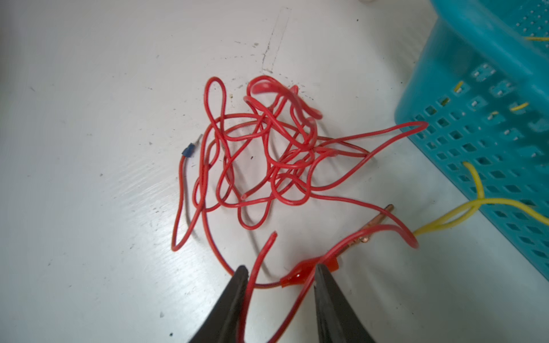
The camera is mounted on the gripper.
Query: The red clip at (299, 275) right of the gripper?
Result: Yes.
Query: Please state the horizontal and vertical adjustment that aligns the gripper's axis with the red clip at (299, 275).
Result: 0.014 metres right, 0.041 metres down.
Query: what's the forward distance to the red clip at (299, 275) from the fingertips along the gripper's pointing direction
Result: Around 0.030 metres.
